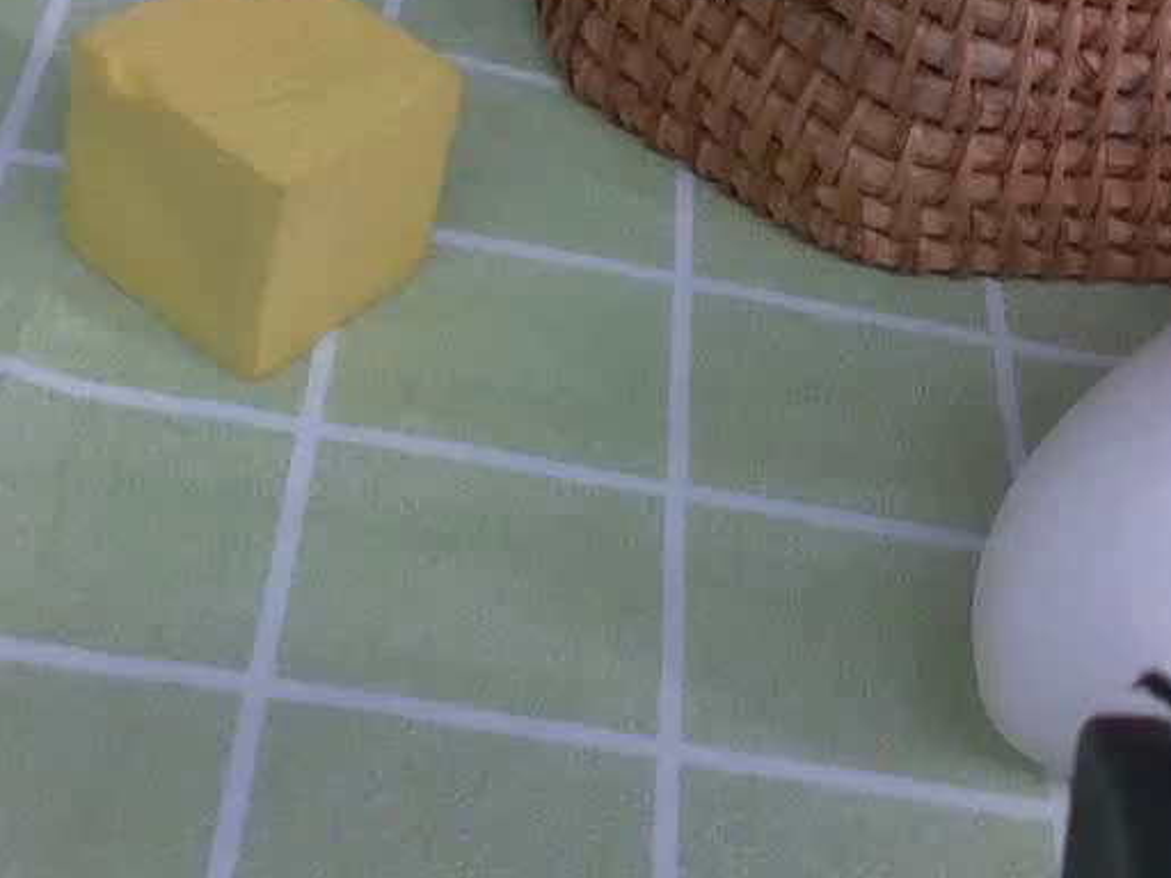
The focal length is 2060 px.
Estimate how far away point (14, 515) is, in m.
0.245
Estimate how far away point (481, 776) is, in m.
0.234
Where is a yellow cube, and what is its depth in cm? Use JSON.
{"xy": [264, 104], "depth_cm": 24.9}
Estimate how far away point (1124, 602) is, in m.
0.226
